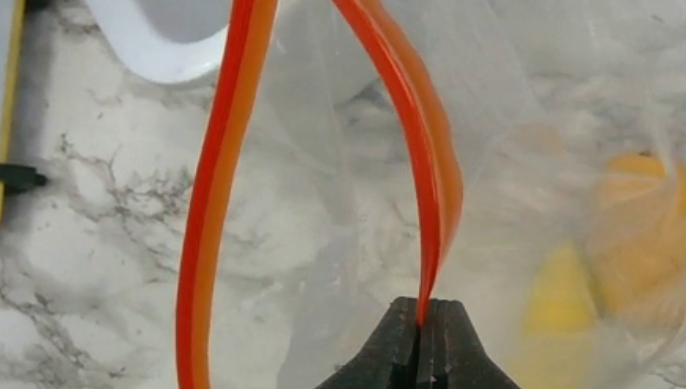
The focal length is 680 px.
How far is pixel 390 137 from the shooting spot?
429 mm

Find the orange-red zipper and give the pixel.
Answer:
[416,146]

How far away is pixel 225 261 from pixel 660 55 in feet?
0.99

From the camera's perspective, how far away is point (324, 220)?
1.442 feet

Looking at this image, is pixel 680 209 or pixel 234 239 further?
pixel 234 239

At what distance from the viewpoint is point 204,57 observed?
1.028 ft

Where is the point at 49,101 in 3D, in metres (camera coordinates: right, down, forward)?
(-0.219, -0.070, 0.564)

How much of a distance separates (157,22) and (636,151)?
25.3 centimetres

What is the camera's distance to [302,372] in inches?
16.81

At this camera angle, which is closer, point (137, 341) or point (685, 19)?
point (685, 19)

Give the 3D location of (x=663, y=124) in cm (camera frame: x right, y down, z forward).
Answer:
(17.7, -3.9, 35.6)

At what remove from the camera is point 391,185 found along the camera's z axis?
1.388 feet

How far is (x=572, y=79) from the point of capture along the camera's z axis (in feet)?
1.26

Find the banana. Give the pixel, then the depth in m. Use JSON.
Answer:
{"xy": [561, 319], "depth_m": 0.347}

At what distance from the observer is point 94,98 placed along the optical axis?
0.54 m

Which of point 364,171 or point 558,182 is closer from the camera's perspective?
point 558,182

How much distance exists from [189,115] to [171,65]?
18.5cm

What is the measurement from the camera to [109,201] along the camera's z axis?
52.0 centimetres

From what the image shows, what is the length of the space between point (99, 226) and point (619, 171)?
36.3cm
